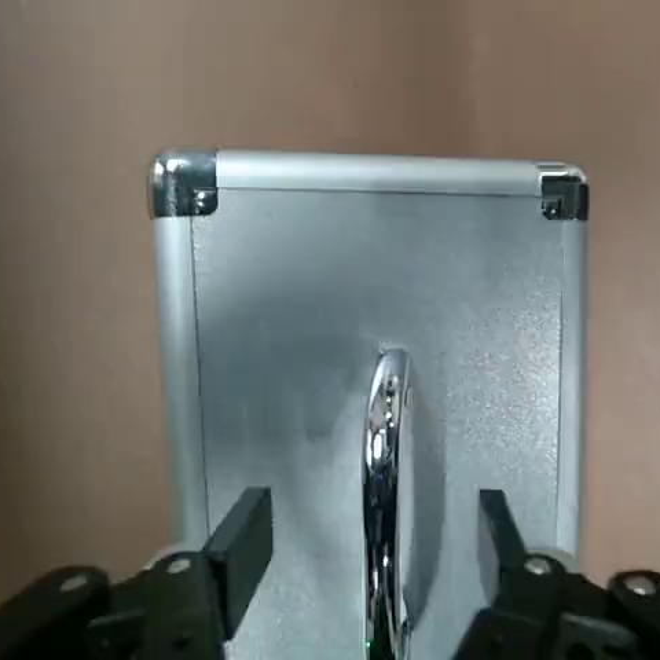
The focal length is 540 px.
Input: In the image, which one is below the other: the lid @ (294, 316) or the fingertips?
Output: The fingertips.
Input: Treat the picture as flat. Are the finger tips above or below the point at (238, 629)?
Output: Above.
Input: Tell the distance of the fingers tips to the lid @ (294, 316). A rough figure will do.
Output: Roughly 7 cm.
